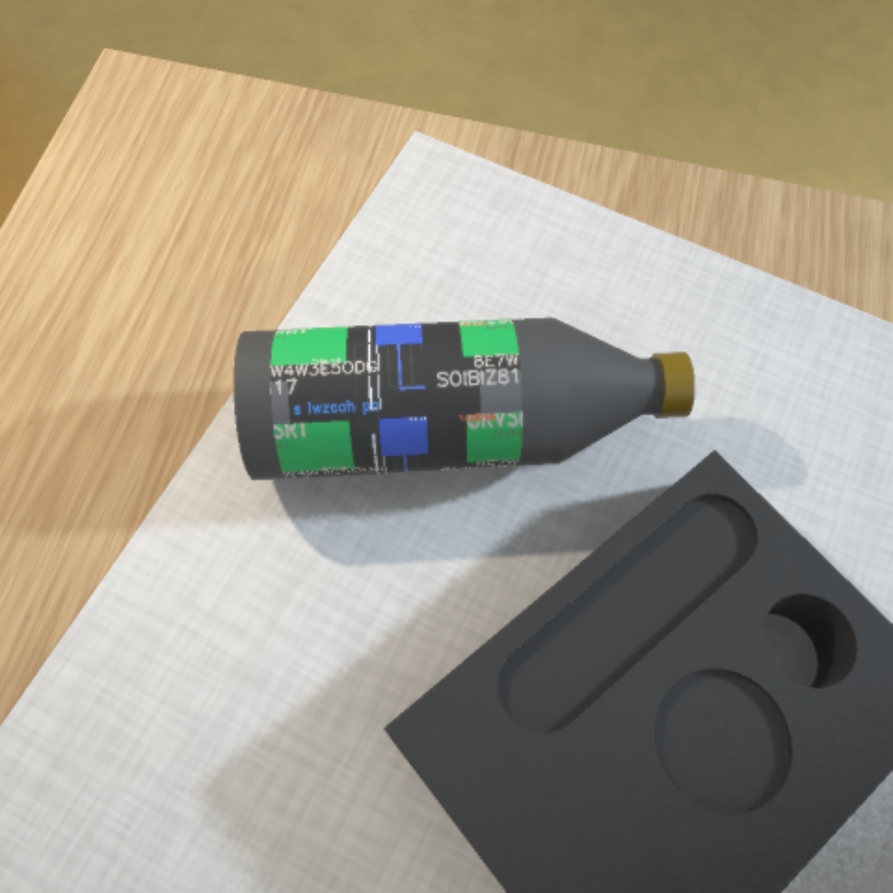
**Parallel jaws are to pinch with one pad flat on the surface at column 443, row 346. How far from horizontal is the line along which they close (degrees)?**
around 78 deg

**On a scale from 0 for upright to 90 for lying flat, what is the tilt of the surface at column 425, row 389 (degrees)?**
around 68 deg

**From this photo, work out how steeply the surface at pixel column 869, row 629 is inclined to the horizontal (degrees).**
around 0 deg

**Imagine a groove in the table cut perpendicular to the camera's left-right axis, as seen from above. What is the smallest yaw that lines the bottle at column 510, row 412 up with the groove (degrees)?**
around 85 deg

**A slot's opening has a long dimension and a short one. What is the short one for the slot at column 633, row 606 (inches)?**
around 1.3 inches

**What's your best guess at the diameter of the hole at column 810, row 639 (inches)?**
around 1.5 inches

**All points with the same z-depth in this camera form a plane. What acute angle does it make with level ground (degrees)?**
around 24 deg

